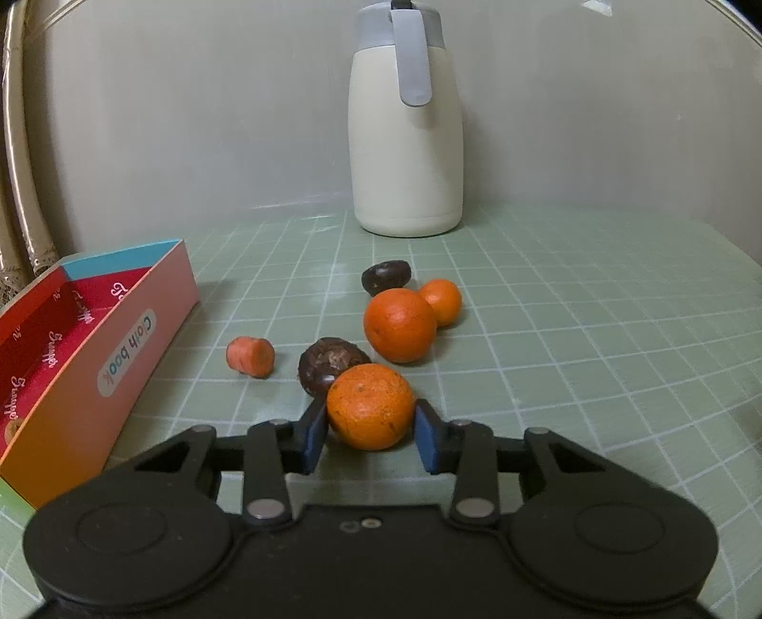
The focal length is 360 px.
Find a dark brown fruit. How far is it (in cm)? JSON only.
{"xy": [331, 364], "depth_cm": 17.2}
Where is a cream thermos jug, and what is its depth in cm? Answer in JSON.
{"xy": [405, 124], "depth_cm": 30.0}
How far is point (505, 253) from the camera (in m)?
0.329
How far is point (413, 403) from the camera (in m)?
0.145
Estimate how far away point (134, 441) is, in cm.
15.6
